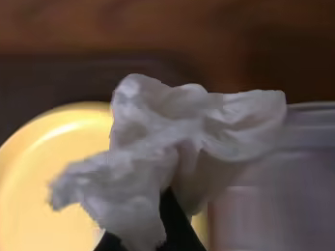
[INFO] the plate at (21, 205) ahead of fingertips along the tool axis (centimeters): 12.5
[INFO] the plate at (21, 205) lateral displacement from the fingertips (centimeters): 10.1 to the left
